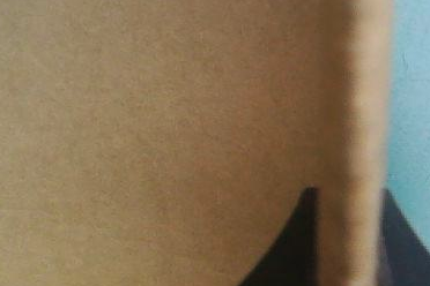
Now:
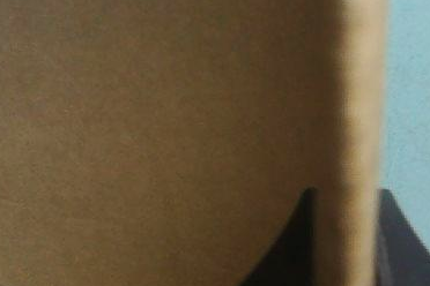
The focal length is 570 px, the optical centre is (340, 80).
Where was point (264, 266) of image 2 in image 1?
on the gripper
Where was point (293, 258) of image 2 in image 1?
on the gripper
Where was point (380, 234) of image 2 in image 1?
on the gripper
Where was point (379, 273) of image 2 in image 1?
on the gripper
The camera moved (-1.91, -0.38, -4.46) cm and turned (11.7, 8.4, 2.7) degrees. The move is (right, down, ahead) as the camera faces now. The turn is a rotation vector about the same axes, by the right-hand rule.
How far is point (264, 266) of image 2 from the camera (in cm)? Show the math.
In image 1: it moves with the camera, so can't triangulate
Depth ≈ 8.7 cm
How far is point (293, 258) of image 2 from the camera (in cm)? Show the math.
In image 1: it moves with the camera, so can't triangulate
Depth ≈ 8.9 cm
